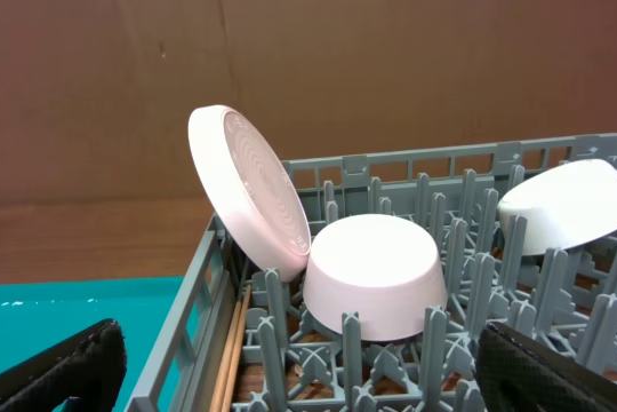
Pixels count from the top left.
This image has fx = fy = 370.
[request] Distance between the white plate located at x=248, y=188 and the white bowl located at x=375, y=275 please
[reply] 0.117 m
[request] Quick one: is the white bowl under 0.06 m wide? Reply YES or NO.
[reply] NO
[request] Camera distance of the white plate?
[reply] 0.294 m
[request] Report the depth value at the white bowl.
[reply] 0.261 m
